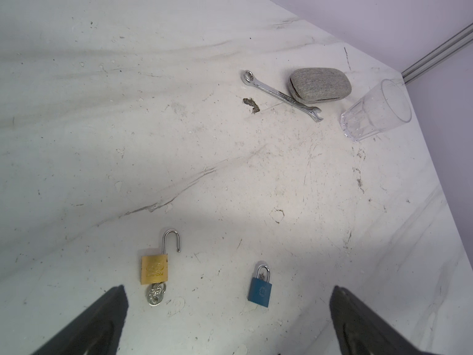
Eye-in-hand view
Question: Would denying that the key at [156, 293] is to the left of the blue padlock at [260, 289] be a mistake?
Answer: yes

Question: To remove the part of the grey oval case at [319, 85] from the shot by discarding one half, left or right, which half goes?
Answer: right

Question: Suppose the picture is shown in a mirror. Does the brass padlock at [154, 268] then appear on the left?
Answer: no

Question: Interpolating halfway from the brass padlock at [154, 268] toward the blue padlock at [260, 289], is the new point to the left or right of where you started?
Answer: right

